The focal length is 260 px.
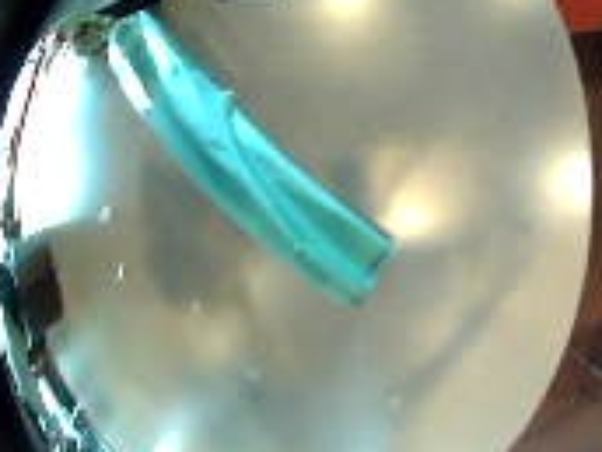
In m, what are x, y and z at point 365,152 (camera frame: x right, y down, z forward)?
(0.028, -0.035, 0.124)

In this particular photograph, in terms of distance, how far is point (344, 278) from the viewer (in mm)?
108

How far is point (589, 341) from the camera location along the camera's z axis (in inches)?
24.19

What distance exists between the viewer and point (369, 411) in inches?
5.90

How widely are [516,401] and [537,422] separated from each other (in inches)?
60.45

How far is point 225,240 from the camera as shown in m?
0.161

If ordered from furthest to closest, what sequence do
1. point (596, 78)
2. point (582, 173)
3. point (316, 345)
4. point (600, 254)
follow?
point (600, 254) > point (596, 78) > point (316, 345) > point (582, 173)

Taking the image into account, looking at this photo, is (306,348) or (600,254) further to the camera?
(600,254)

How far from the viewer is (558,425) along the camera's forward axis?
2.417ft

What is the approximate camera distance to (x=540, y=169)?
0.299ft

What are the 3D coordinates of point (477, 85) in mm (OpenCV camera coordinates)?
(75, -72, 99)

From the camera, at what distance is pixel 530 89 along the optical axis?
0.287 ft

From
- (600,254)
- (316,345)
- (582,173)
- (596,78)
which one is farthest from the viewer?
(600,254)

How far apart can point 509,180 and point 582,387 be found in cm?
162.1

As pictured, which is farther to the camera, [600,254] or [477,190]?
[600,254]

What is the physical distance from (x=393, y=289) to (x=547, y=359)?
0.380 ft

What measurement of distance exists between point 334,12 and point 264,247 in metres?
0.125

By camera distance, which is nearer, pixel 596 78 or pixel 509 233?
pixel 509 233

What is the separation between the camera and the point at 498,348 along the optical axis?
0.113 metres

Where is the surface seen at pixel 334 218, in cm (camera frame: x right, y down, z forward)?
(1.4, -0.3, 12.1)

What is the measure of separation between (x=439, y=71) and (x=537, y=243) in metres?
0.105

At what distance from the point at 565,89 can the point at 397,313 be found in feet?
0.512

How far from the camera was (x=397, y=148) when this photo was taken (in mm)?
118
